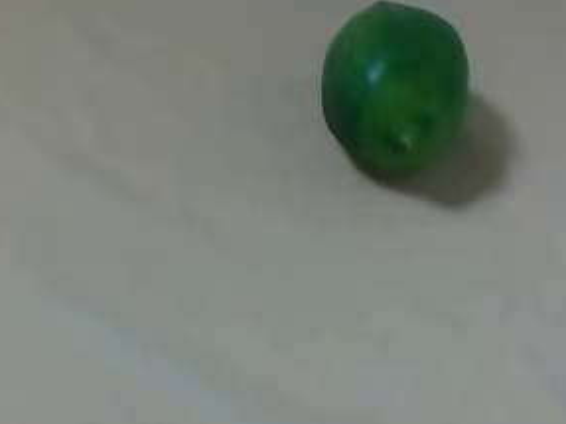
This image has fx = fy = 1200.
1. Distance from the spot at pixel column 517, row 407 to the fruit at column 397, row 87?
14.0 cm.
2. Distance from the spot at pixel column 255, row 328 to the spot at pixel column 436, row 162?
12.9 cm.
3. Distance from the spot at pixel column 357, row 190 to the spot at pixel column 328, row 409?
12.1 cm.
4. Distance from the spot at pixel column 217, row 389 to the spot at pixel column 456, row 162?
16.9 cm.
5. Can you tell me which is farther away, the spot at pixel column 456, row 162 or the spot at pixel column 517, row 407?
The spot at pixel column 456, row 162.
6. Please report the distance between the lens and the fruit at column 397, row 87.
50.6 cm.
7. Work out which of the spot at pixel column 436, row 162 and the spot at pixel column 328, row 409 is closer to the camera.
The spot at pixel column 328, row 409.
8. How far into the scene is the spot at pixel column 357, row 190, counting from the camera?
54.2 cm.
